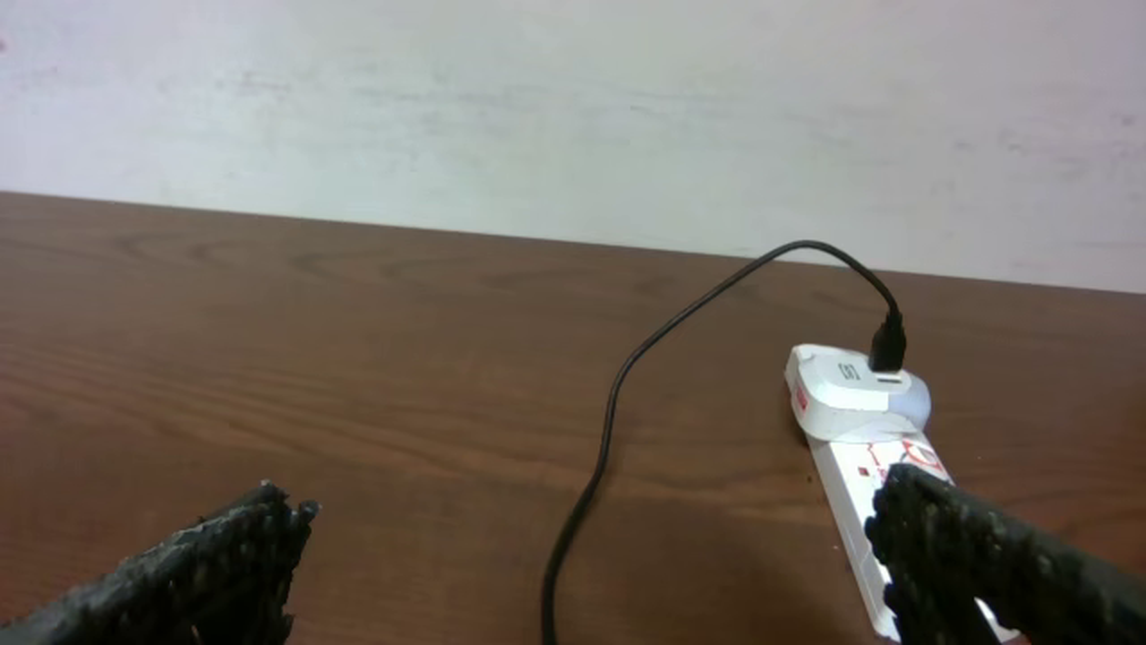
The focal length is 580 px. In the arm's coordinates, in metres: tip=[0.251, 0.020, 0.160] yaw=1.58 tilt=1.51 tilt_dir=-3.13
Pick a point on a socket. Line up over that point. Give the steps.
Socket: at (838, 391)
Going straight down, the gripper lands: below the image
Offset right in the image ≈ 0.151 m
Offset up in the image ≈ 0.195 m
Image right, in the arm's axes = (cos(yaw), sin(yaw)) = (cos(1.58), sin(1.58)) = (-0.009, 1.000)
Image up, in the arm's axes = (-sin(yaw), cos(yaw)) = (-1.000, -0.009)
Move = offset right · image right + offset up · image up = 0.151 · (-0.009, 1.000) + 0.195 · (-1.000, -0.009) = (-0.196, 0.149) m
New position = tip + move = (0.251, 0.020) + (-0.196, 0.149) = (0.055, 0.169) m
Distance to move = √((-0.196)² + 0.149²) = 0.246 m
Lined up already (within 0.02 m)? 0.246 ≥ 0.02, so no
